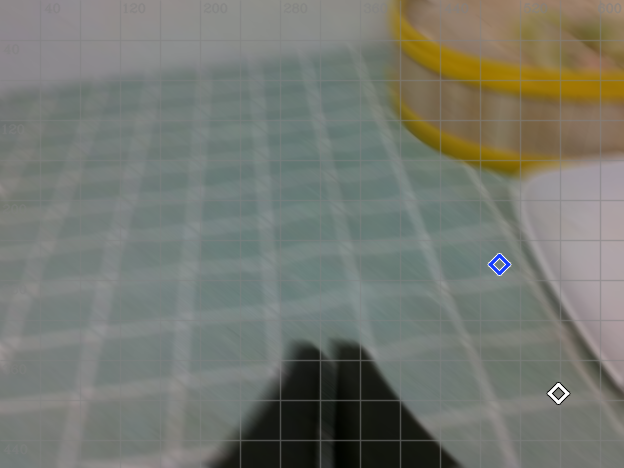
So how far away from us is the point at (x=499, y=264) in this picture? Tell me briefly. Roughly 32.9 centimetres.
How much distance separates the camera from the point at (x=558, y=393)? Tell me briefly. I'd say 26.4 centimetres.
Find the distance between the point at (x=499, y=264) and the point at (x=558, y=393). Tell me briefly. approx 8.6 centimetres
